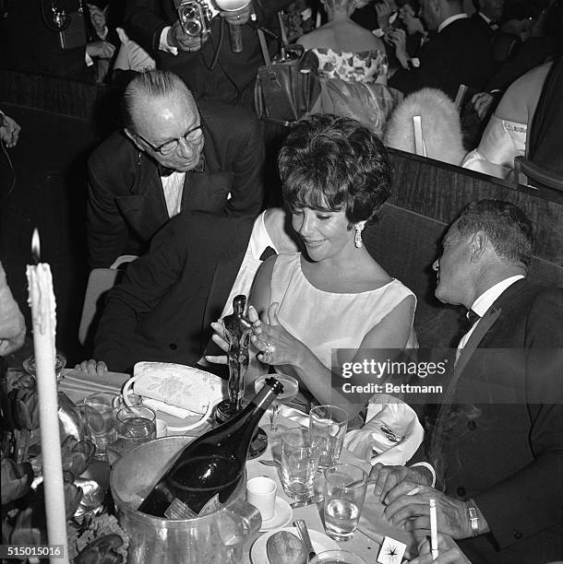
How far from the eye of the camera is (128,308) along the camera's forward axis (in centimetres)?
253

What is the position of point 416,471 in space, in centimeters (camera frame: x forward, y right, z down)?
(165, 31, 44)

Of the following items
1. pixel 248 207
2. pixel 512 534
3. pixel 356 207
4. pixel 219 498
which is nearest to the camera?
pixel 219 498

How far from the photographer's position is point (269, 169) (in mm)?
3193

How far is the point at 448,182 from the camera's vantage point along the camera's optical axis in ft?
8.30

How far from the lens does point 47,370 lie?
0.65m

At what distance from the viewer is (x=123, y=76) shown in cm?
382

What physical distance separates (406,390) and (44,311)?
179 centimetres

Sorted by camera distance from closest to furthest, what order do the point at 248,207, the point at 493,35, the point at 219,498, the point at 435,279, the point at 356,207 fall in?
the point at 219,498 → the point at 356,207 → the point at 435,279 → the point at 248,207 → the point at 493,35

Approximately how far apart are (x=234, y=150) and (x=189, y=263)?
738 mm

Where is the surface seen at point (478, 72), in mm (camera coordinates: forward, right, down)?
(4172, 1153, -1228)

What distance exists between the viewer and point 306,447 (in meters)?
1.46

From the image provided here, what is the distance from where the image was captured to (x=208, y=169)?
3033mm

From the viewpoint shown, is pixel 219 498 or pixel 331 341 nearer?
pixel 219 498

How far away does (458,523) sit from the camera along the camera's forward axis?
1645 millimetres

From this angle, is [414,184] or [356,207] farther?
[414,184]

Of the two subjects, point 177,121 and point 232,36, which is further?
point 232,36

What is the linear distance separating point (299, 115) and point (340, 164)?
1.38 meters

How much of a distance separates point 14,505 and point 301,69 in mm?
2846

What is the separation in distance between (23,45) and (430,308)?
3123 mm

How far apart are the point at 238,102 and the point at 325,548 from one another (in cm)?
287

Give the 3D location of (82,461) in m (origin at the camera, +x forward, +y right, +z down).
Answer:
(0.90, -0.25, 0.23)

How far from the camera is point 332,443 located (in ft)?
4.95
